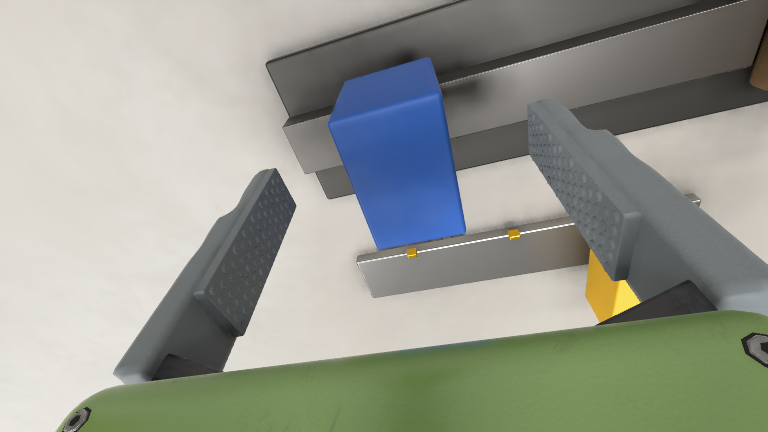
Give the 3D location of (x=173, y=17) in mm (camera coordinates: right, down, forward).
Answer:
(-118, -111, 190)

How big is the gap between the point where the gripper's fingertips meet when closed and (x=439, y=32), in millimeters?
88

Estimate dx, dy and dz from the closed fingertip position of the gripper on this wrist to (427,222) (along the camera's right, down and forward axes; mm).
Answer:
(14, 26, 14)

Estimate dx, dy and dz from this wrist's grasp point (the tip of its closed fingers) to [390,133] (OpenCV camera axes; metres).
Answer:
(-0.004, -0.009, -0.013)

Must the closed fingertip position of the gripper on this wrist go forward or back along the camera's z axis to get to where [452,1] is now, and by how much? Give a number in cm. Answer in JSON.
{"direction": "forward", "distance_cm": 3.4}

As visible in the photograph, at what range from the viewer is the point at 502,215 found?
26.6cm

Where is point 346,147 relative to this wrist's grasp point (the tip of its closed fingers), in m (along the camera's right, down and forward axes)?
(-0.021, -0.004, -0.008)

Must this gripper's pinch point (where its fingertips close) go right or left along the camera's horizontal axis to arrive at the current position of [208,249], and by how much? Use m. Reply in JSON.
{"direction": "left", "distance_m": 0.062}

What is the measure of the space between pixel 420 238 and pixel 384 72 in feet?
0.269

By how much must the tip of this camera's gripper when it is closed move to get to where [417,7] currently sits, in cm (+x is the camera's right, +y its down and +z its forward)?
(1.2, -8.9, 3.9)

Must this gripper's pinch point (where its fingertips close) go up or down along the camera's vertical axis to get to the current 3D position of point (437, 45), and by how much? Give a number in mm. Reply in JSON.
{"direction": "up", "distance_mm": 70}

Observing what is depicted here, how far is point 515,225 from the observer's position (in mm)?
272

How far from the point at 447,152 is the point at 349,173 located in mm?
41

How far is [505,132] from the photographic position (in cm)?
21.6

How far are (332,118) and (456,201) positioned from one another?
0.209 feet

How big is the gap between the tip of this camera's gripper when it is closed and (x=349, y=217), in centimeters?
13.5

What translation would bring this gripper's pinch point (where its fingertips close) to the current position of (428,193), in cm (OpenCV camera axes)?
(1.3, 1.4, 0.4)

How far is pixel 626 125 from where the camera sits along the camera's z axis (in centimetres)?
21.1

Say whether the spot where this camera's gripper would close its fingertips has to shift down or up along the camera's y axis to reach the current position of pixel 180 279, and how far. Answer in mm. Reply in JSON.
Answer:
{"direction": "down", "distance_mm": 42}

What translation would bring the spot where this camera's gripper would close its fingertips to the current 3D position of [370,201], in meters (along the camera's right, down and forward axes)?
(-0.012, 0.017, 0.008)
